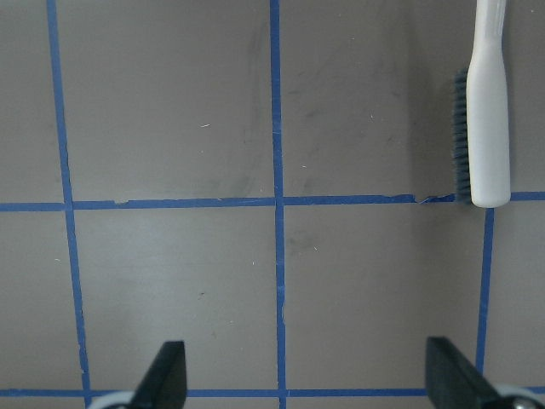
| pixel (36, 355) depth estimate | 0.495 meters. |
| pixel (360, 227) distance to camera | 0.456 meters. |
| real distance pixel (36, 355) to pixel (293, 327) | 0.326 meters. |
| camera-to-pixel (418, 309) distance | 0.469 meters. |
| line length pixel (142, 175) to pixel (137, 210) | 0.042 meters. |
